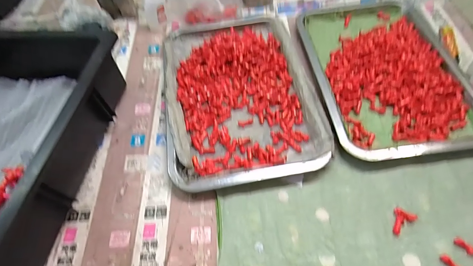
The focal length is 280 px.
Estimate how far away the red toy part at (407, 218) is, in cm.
32.1
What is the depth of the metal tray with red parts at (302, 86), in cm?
42.5
